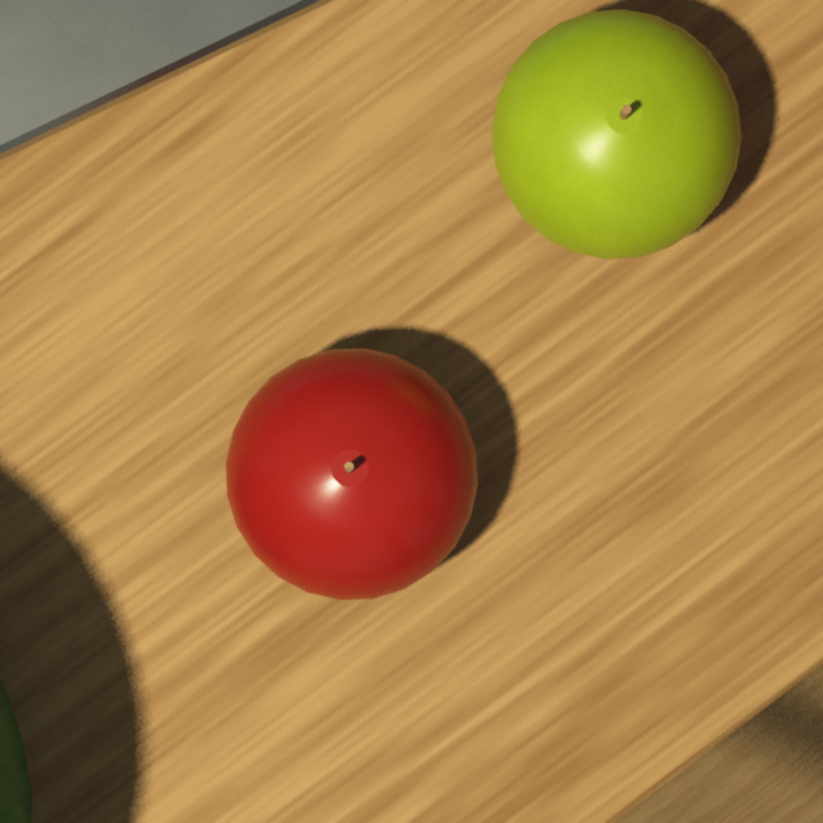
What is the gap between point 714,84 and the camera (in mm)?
859

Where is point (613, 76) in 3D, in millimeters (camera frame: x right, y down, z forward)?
(57, -94, 849)

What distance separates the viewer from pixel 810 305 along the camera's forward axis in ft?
2.984

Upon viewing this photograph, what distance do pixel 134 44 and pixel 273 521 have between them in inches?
6.18

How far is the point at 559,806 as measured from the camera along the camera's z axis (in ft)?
2.949

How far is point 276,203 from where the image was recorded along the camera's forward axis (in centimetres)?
91.1

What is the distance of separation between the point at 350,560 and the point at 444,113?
0.493ft

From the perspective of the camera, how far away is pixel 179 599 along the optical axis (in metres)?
0.903

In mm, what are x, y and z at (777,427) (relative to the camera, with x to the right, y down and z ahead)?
(109, 5, 907)

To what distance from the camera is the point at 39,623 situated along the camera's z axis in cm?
90.2

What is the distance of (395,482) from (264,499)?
37 millimetres

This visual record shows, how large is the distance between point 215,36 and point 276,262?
0.070 m

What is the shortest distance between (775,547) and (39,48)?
10.43 inches

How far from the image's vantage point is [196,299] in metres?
0.909

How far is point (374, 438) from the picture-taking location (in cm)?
84.1

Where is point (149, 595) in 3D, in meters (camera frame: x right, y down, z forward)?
(-0.078, 0.055, 0.903)

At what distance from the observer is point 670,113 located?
2.783 ft
